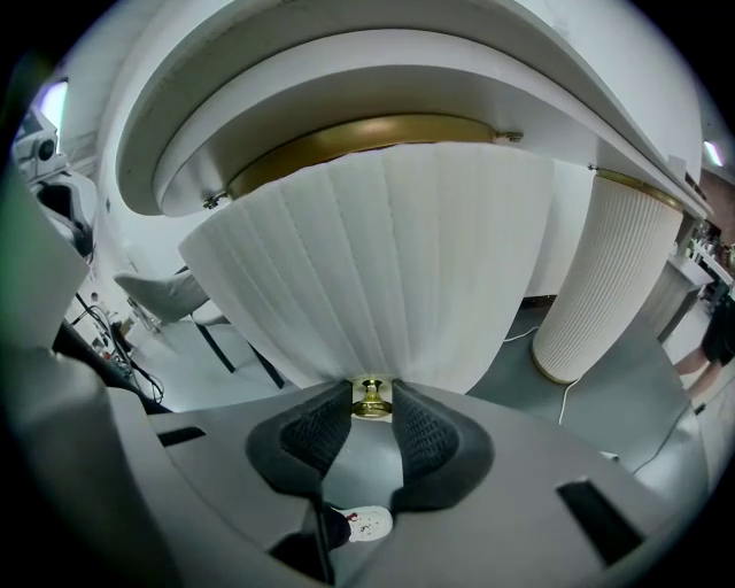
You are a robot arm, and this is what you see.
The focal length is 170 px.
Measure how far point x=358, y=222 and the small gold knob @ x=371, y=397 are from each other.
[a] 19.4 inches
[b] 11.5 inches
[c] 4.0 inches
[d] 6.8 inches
[c]
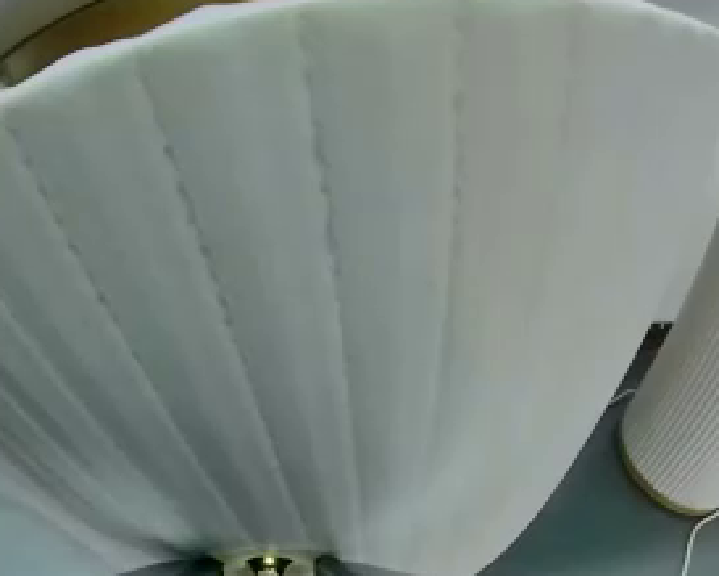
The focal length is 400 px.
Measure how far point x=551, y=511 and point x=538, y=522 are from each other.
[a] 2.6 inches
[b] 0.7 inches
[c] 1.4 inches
[c]
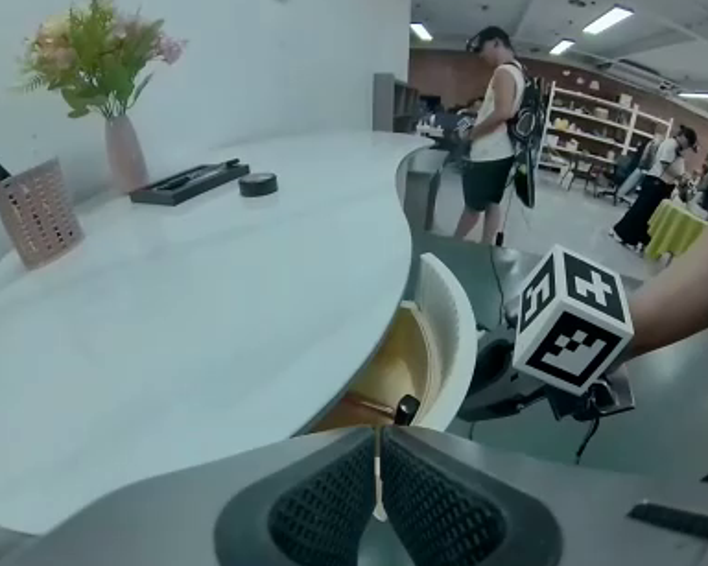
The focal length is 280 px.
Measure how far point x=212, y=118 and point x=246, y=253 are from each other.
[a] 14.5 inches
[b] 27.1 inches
[b]
